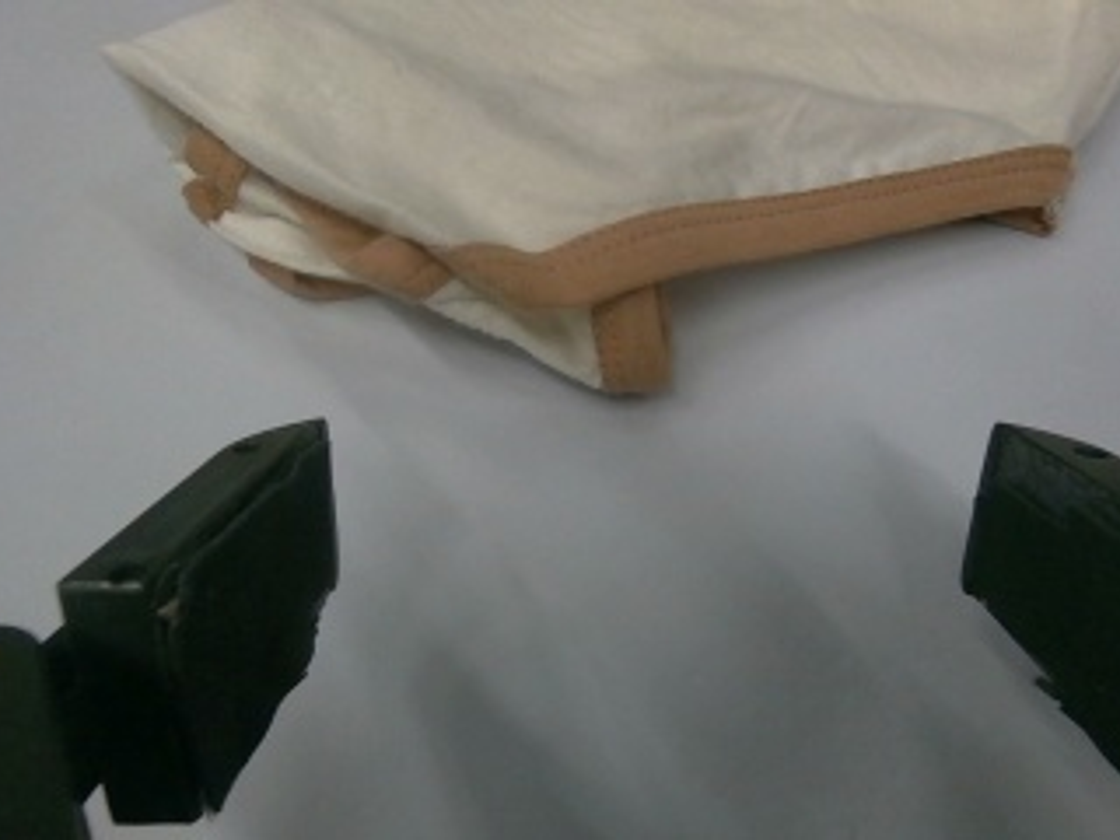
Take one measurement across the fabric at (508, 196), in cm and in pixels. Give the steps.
Actual size ≈ 17.0 cm
Opposite edges: (190, 196), (1062, 196)
Size in pixels = 1062 - 190 = 872 px
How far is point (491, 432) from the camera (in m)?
0.134
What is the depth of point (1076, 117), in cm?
17.1
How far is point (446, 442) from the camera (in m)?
0.133
